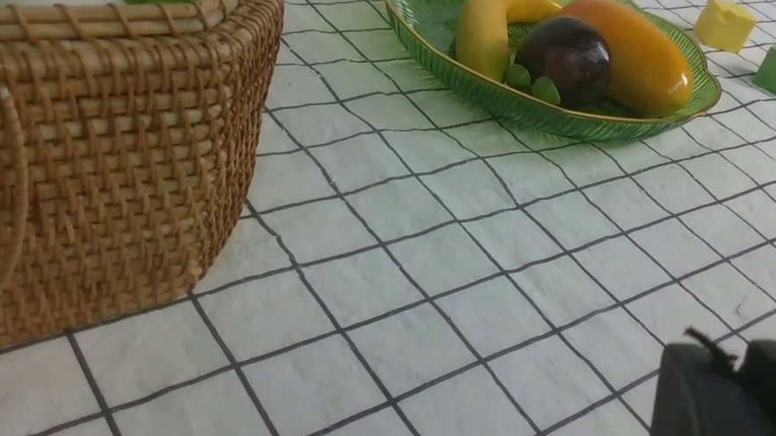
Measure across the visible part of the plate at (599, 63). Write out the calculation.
Actual size ≈ 23.9 cm
Edges: (384, 0), (718, 99)
Size in pixels = sqrt((718 - 384)^2 + (99 - 0)^2) = 348 px
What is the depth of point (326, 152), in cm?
42.8
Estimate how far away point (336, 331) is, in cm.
33.1
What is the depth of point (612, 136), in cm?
49.3
